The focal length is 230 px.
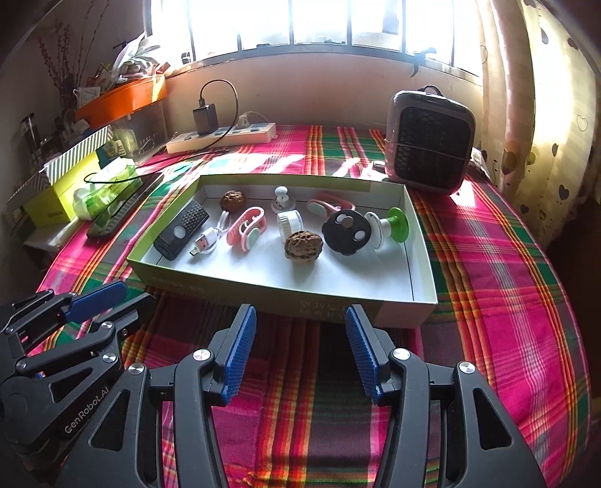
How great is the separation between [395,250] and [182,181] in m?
0.324

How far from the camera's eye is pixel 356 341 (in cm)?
9.6

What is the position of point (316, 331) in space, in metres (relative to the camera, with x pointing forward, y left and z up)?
(0.156, -0.012, -0.056)

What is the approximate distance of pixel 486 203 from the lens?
271mm

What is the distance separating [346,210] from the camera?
20.6 cm

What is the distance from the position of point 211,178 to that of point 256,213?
0.088m

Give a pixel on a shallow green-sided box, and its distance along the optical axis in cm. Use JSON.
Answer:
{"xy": [338, 306], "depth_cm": 13.9}

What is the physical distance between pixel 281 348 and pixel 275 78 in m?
0.596

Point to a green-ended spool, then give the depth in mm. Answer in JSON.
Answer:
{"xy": [394, 227], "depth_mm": 194}

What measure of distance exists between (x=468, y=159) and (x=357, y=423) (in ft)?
1.010

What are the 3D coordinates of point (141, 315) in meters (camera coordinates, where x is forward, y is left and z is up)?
(0.123, 0.105, -0.042)

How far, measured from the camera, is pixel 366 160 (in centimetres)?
35.7

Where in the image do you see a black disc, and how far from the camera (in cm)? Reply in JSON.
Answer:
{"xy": [348, 232], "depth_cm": 19.3}

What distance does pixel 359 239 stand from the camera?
0.634 feet

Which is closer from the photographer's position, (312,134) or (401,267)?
(401,267)

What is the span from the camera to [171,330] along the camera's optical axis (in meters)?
0.157

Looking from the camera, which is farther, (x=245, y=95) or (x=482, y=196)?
(x=245, y=95)

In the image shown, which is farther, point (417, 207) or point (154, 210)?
point (154, 210)

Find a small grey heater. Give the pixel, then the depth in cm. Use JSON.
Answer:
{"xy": [430, 145], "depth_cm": 22.8}

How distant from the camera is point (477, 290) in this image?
0.548 ft

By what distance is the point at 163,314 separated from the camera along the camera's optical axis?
0.166 metres

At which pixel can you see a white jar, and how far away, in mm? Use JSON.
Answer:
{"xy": [290, 222], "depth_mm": 199}
